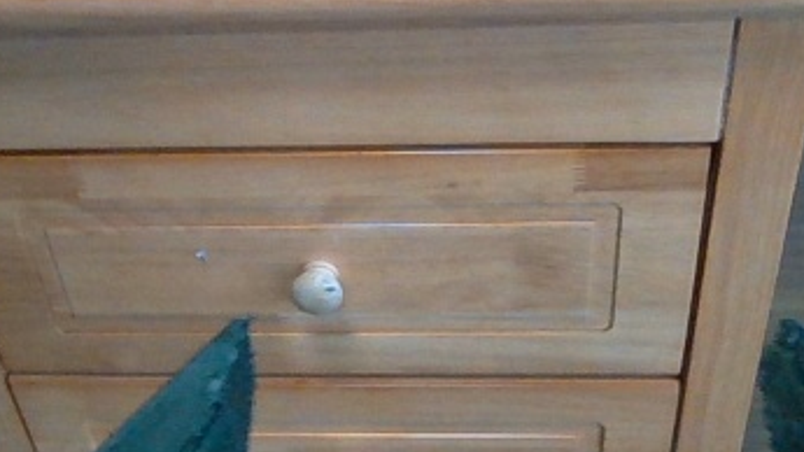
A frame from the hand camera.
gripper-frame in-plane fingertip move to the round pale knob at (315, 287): Left by 5.8 cm / down by 21.5 cm
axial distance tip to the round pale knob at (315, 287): 27.1 cm
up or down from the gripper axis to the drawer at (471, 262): Down
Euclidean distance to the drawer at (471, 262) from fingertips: 35.7 cm
